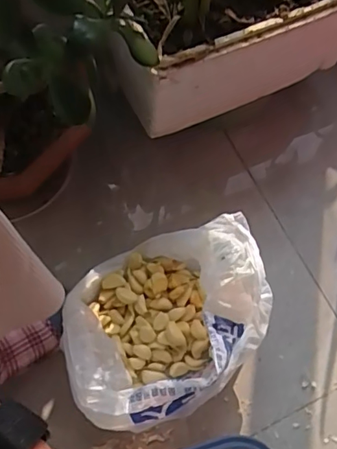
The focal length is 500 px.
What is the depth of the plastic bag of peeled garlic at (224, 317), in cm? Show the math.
Edges: (65, 362), (272, 293)
Physical size ≈ 28.2 cm
Apparent size = √((272 - 65)² + (362 - 293)²) = 218 px
Depth = focal length · physical size / apparent size = 500 · 28.2 / 218 = 64.7 cm
